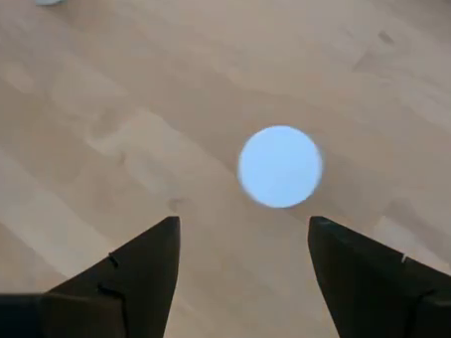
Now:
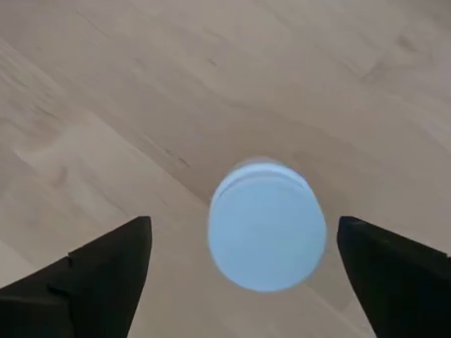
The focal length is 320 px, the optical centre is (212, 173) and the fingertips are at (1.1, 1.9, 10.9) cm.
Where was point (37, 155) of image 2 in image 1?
[103, 143]
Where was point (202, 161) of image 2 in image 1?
[229, 139]
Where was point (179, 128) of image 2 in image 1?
[211, 115]
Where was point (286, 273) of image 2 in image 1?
[294, 192]
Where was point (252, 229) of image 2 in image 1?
[270, 162]
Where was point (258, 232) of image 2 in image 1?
[274, 164]
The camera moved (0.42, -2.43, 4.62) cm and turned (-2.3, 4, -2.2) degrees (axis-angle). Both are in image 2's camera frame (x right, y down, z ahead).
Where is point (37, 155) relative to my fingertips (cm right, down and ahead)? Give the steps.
Same point in image 1: (103, 143)
Lens distortion: small
Without the rotation = (103, 143) rotated by (2.3, -4, 2.2) degrees = (78, 124)
Parallax in x = 78 - 37 = 41 px
Pixels from centre = 78 - 212 = -134 px
Depth = (focal length · move right - pixels from centre · move ahead) / parallax = (320 · 0.42 - (-134) · 4.62) / 41 = (134.4 - (-619.08)) / 41 = 753.48 / 41 = 18.4 cm
Right of the camera = (x - centre x) · depth / focal length = (37 - 212) · 18.4 / 320 = -10.1 cm
Down from the camera = (y - centre y) · depth / focal length = (155 - 173) · 18.4 / 320 = -1.0 cm
Offset = (right, down, depth) - fingertips = (-10.1, -1.0, 18.4) - (1.1, 1.9, 10.9) = (-11.2, -2.9, 7.5) cm
Between the fingers? no
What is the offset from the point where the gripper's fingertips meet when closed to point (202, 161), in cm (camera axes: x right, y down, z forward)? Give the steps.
Same point in image 1: (229, 139)
Lens distortion: small
Without the rotation = (229, 139) rotated by (2.3, -4, 2.2) degrees = (208, 126)
Parallax in y = 126 - 161 = -35 px
Pixels from centre = 126 - 173 = -47 px
Depth = (focal length · move down - pixels from centre · move ahead) / parallax = (320 · (-2.43) - (-47) · 4.62) / (-35) = (-777.6 - (-217.14)) / (-35) = -560.46 / (-35) = 16.0 cm
Right of the camera = (x - centre x) · depth / focal length = (202 - 212) · 16.0 / 320 = -0.5 cm
Down from the camera = (y - centre y) · depth / focal length = (161 - 173) · 16.0 / 320 = -0.6 cm
Offset = (right, down, depth) - fingertips = (-0.5, -0.6, 16.0) - (1.1, 1.9, 10.9) = (-1.6, -2.5, 5.1) cm
Between the fingers? no
